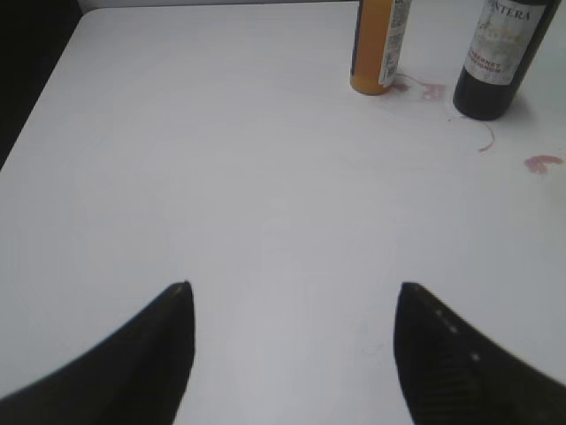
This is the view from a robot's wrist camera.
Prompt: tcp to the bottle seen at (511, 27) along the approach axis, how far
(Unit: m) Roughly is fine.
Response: 0.31 meters.

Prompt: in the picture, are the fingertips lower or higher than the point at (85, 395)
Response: Higher.

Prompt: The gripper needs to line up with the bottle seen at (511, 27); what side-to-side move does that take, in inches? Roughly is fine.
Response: Right: 8 inches.

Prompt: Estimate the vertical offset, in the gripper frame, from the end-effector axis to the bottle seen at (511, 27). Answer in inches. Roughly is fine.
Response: Up: 3 inches.

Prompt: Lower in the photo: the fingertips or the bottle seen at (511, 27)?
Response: The fingertips.

